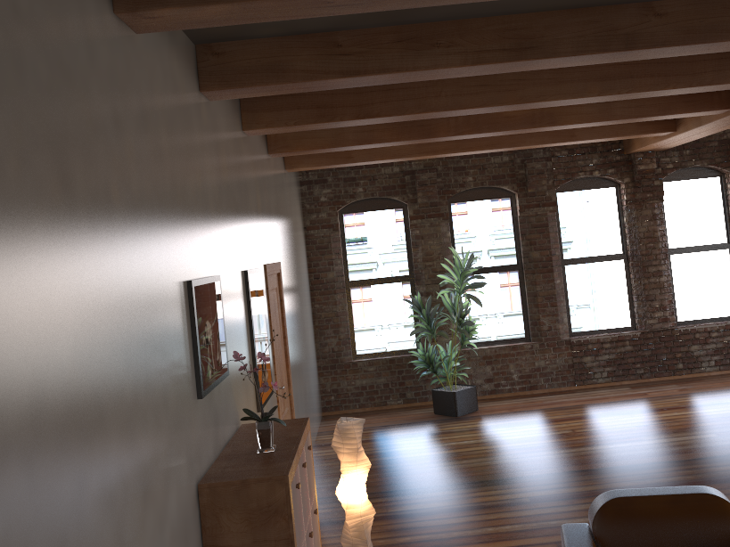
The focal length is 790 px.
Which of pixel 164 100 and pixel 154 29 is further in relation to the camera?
pixel 164 100

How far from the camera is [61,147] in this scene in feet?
7.53

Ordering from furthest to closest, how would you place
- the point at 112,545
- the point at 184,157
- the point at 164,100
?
1. the point at 184,157
2. the point at 164,100
3. the point at 112,545

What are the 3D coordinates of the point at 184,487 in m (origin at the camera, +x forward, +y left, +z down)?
(3.36, 0.74, 0.88)

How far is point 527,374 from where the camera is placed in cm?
1071

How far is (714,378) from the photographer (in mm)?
10466

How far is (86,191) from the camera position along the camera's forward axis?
2.46 metres

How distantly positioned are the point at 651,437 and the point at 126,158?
6.63 meters

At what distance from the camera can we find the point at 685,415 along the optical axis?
28.5 feet

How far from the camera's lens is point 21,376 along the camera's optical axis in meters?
1.94

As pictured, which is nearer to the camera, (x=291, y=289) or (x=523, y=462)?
(x=523, y=462)

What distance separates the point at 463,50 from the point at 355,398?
279 inches

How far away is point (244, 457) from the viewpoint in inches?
156

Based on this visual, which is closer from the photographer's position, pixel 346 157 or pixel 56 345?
pixel 56 345

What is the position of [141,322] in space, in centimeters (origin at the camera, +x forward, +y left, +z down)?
(294, 82, 18)

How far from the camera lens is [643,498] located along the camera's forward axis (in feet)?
13.7

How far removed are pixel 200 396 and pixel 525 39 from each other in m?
2.57

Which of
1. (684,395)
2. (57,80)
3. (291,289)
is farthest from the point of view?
(684,395)

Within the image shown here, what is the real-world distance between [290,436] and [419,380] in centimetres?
656

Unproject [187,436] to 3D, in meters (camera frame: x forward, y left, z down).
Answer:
(3.48, 0.76, 0.70)

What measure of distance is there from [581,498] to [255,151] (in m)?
3.85

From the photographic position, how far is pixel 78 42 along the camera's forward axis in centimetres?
250

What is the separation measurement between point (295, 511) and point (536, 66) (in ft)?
9.04
